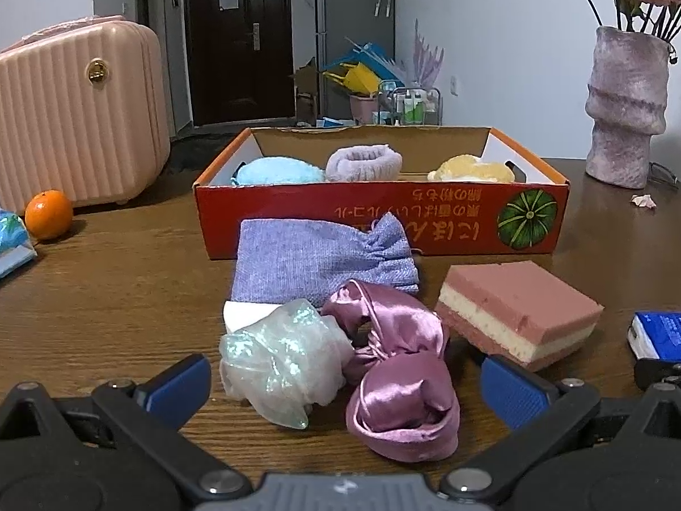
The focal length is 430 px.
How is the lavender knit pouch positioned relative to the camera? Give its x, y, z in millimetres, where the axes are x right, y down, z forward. (-21, 5, 294)
